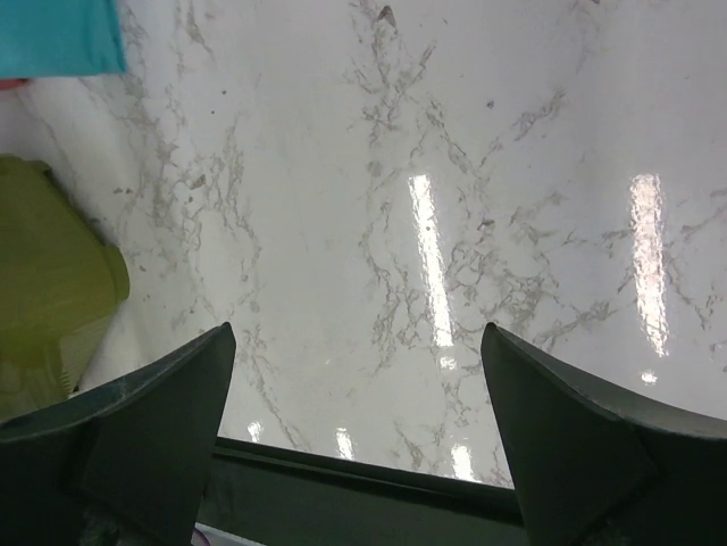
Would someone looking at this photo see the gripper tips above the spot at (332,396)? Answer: Yes.
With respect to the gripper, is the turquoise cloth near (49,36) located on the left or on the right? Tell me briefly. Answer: Left, I think.
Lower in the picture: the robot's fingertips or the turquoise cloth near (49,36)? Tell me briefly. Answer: The robot's fingertips are lower in the picture.
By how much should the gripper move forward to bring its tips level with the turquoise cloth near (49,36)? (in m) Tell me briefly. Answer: Roughly 0.340 m.
